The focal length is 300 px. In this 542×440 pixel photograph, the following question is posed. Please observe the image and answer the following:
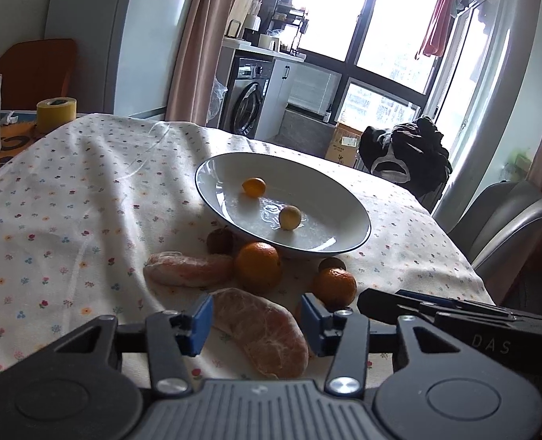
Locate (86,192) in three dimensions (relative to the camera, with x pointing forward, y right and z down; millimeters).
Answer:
(283, -206, -33)

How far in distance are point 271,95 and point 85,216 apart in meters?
2.204

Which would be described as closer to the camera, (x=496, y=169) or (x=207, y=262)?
(x=207, y=262)

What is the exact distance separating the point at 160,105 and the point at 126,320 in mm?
1132

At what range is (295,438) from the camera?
0.141 ft

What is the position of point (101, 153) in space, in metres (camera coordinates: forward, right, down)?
(0.351, -0.232, -0.094)

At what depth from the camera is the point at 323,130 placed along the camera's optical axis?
8.654 ft

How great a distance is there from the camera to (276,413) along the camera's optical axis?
0.050 m

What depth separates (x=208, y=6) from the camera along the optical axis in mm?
967

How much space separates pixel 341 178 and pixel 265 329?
384 millimetres

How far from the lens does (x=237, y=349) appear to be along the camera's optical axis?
0.193m

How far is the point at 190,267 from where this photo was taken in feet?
0.715

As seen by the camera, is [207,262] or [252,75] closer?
[207,262]

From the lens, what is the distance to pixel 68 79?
0.746 meters

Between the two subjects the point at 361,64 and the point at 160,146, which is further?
the point at 361,64

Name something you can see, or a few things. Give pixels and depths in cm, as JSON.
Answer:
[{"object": "peeled segment", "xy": [261, 331], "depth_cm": 19.5}]

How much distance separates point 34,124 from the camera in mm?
401

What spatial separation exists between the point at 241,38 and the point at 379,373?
202.9 cm
